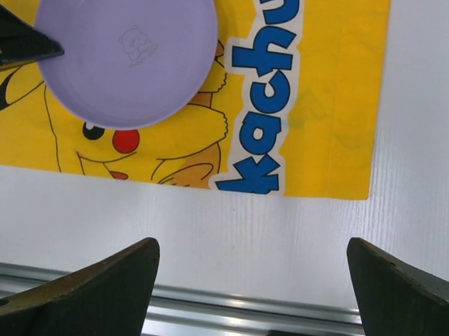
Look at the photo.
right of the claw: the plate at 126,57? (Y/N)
N.
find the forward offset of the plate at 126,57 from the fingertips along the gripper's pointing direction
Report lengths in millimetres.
275 millimetres ahead.
